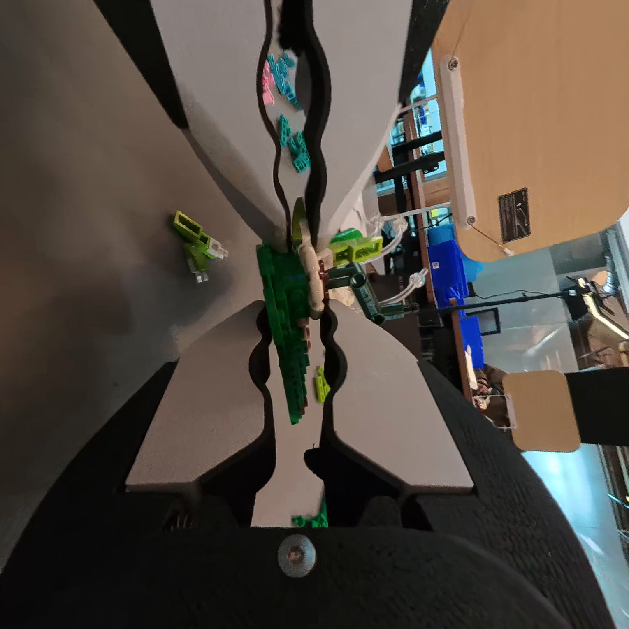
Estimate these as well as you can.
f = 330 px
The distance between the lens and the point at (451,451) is 70 mm.
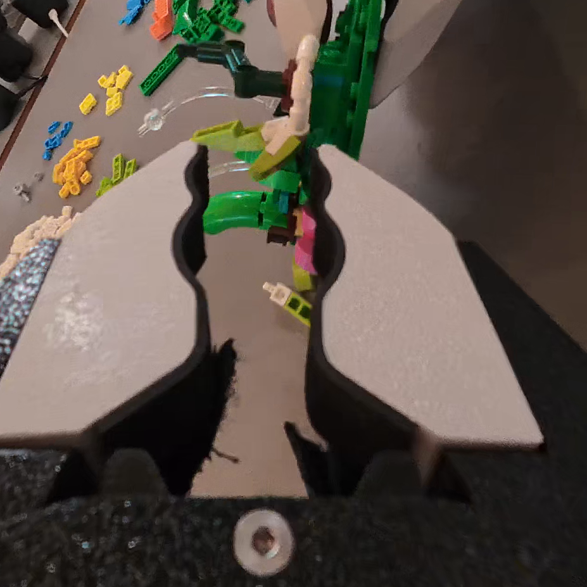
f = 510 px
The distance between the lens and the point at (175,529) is 55 mm.
